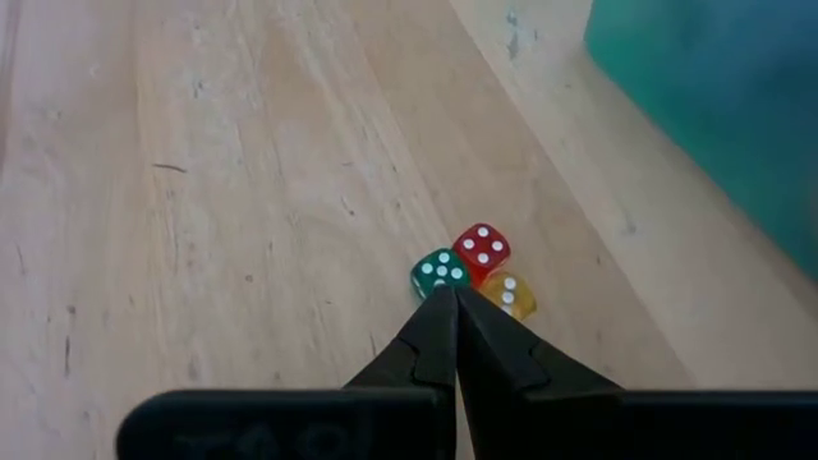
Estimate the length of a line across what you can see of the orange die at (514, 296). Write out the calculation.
True size ≈ 1.6 cm
Edge pixels: (488, 276), (535, 311)
Apparent size = √((535 − 488)² + (311 − 276)²) = 59 px
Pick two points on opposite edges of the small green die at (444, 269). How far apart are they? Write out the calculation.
True size ≈ 1.5 cm
Edge pixels: (411, 280), (463, 264)
Apparent size = √((463 − 411)² + (280 − 264)²) = 54 px
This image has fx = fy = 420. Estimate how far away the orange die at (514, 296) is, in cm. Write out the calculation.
Depth = focal length × true size ÷ apparent size = 420 × 1.6 ÷ 59 = 11.4 cm
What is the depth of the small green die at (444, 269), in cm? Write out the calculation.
Depth = focal length × true size ÷ apparent size = 420 × 1.5 ÷ 54 = 11.7 cm
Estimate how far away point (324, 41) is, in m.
0.166
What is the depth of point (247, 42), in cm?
16.4
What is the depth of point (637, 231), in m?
0.134
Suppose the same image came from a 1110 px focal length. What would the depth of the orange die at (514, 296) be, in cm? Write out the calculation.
Depth = focal length × true size ÷ apparent size = 1110 × 1.6 ÷ 59 = 30.1 cm
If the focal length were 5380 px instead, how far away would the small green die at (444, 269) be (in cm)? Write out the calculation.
Depth = focal length × true size ÷ apparent size = 5380 × 1.5 ÷ 54 = 149.4 cm
